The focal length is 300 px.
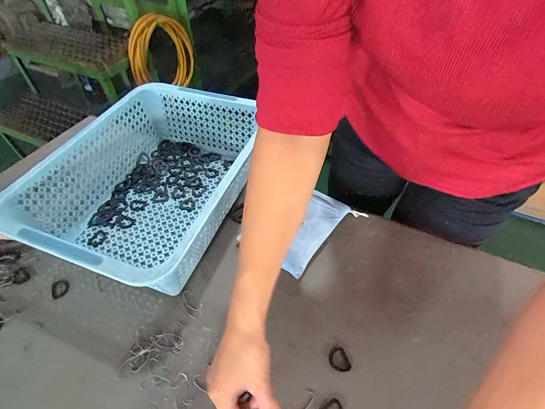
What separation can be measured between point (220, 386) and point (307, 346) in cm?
13.5

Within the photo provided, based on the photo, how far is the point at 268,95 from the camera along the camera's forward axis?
0.294 metres

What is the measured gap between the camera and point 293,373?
14.27 inches

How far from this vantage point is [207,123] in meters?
0.619

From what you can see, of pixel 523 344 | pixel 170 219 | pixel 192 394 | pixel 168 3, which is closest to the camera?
pixel 523 344

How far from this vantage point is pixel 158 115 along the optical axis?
644mm

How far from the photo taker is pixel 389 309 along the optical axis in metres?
0.420

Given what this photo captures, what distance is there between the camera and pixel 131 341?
386mm

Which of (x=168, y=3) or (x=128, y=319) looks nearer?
(x=128, y=319)

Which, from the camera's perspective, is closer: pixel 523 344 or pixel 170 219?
pixel 523 344

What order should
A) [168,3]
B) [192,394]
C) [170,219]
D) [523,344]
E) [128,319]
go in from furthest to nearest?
1. [168,3]
2. [170,219]
3. [128,319]
4. [192,394]
5. [523,344]

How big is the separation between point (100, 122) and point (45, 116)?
4.455 ft

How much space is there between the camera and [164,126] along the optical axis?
659mm

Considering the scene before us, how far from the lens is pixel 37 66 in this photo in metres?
1.534

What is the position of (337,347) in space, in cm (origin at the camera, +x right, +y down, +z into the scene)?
(8.3, 18.5, 38.4)

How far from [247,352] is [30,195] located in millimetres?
402

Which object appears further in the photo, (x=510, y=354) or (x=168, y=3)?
(x=168, y=3)

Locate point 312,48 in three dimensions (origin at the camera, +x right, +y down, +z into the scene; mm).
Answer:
(33, -129, 255)

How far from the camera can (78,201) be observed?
1.668 feet

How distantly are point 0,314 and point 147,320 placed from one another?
21.4 cm

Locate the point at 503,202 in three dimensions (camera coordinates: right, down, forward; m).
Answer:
(0.341, -0.002, 0.458)

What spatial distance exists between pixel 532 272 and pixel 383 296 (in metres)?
0.202

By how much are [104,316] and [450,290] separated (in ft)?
1.613
